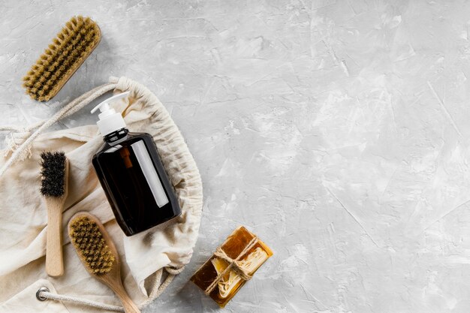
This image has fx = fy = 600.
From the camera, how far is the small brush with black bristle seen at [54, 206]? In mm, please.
793 millimetres
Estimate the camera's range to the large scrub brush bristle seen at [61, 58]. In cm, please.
81.0 centimetres
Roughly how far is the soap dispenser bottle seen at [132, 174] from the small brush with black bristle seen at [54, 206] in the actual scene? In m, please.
0.123 metres
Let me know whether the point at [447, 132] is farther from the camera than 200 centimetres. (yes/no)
no
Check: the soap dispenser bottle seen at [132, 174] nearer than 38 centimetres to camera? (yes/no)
no
